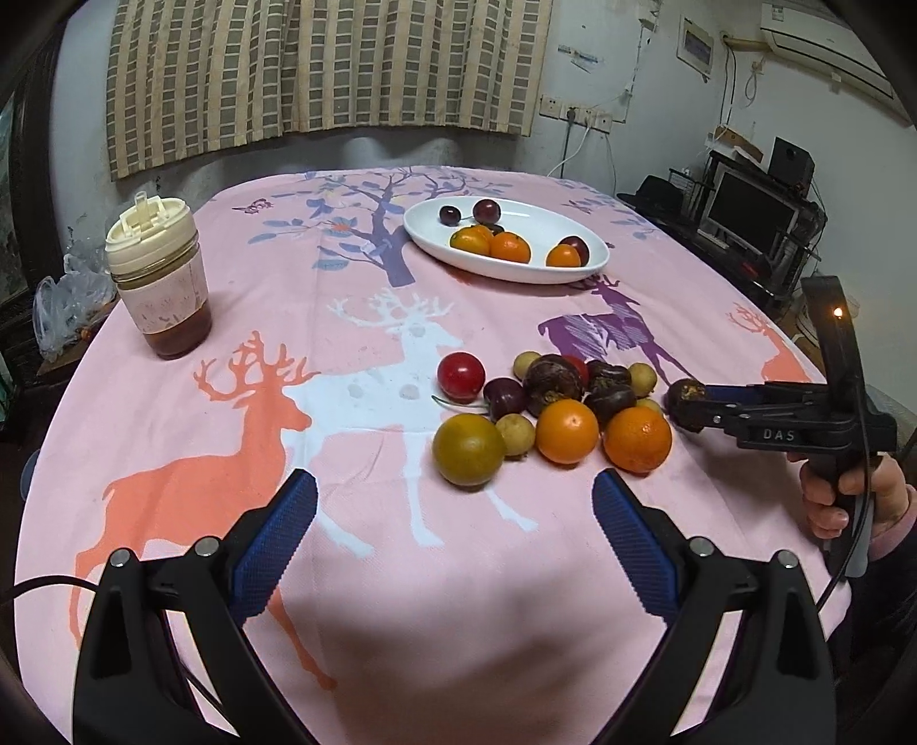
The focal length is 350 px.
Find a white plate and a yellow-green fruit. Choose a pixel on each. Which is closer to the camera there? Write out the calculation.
White plate: pixel (543, 228), depth ≈ 46.7 cm
Yellow-green fruit: pixel (469, 451), depth ≈ 16.7 cm
Compare the depths: 16.7 < 46.7
Closer: yellow-green fruit
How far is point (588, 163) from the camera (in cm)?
115.0
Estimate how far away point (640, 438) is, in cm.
17.7
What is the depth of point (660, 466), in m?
0.202
